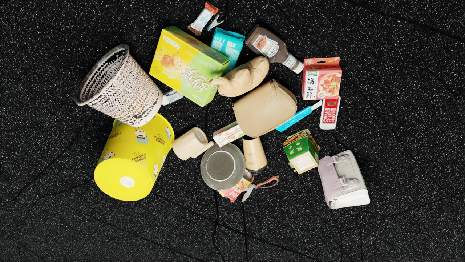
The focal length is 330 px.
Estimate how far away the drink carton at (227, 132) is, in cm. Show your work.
Opposite edges: (214, 141), (240, 127)
True span parallel to the image plane ≈ 10.5 cm
Apparent span = √((240 - 214)² + (141 - 127)²) = 30 px
Distance from the camera = focal length · true span / apparent span = 330 · 10.5 / 30 = 115.5 cm
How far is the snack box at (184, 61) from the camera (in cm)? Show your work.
Opposite edges: (154, 53), (217, 89)
True span parallel to the image plane ≈ 21.9 cm
Apparent span = √((217 - 154)² + (89 - 53)²) = 73 px
Distance from the camera = focal length · true span / apparent span = 330 · 21.9 / 73 = 99.0 cm
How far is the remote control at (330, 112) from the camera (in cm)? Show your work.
Opposite edges: (338, 95), (333, 129)
True span parallel to the image plane ≈ 11.7 cm
Apparent span = √((338 - 333)² + (129 - 95)²) = 34 px
Distance from the camera = focal length · true span / apparent span = 330 · 11.7 / 34 = 113.6 cm
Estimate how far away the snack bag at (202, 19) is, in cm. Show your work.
Opposite edges: (213, 5), (193, 32)
True span parallel to the image plane ≈ 9.7 cm
Apparent span = √((213 - 193)² + (32 - 5)²) = 34 px
Distance from the camera = focal length · true span / apparent span = 330 · 9.7 / 34 = 94.1 cm
